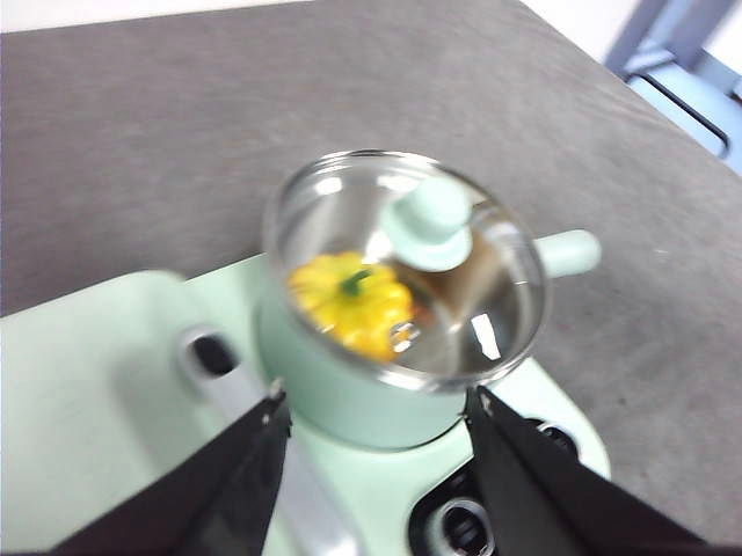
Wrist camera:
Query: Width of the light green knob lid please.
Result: Somewhere near 4.3cm.
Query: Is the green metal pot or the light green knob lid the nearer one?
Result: Closer: the light green knob lid
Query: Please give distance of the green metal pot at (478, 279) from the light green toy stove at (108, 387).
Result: Around 21.6cm.
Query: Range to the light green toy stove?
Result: Its depth is about 25.3cm.
